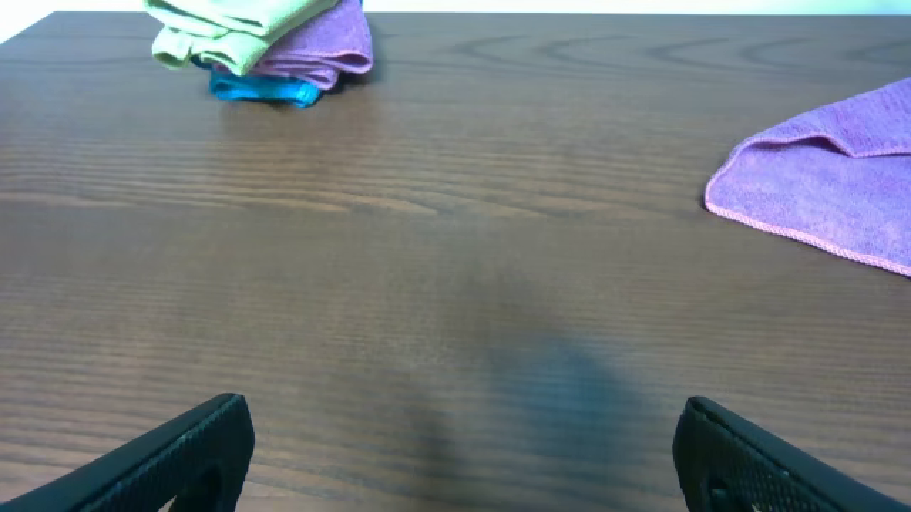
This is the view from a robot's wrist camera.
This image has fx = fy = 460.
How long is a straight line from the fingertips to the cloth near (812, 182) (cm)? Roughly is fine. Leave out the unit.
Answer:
36
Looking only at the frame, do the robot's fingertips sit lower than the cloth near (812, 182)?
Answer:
yes
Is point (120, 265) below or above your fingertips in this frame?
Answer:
above
